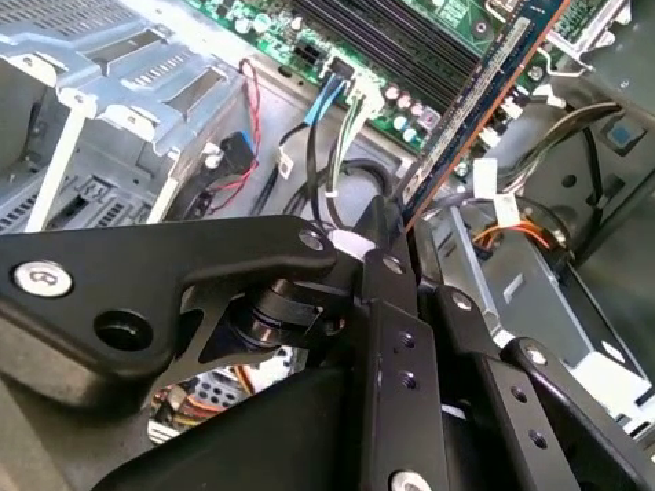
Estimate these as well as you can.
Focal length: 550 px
The range from the camera to the ram near x=494, y=87 is 13.4 cm.
Pixel x=41, y=275 appears at a camera distance of 7.2 cm.
The range from the camera to pixel x=428, y=406 is 7.8 cm.
Comparing how far pixel x=585, y=147 and pixel x=333, y=266 are from the camera, the nearer is pixel x=333, y=266.
The range offset of pixel x=516, y=113 beyond pixel x=77, y=475 is 24.7 cm.
Measured from the camera, pixel x=117, y=460 is 6.8 cm away.
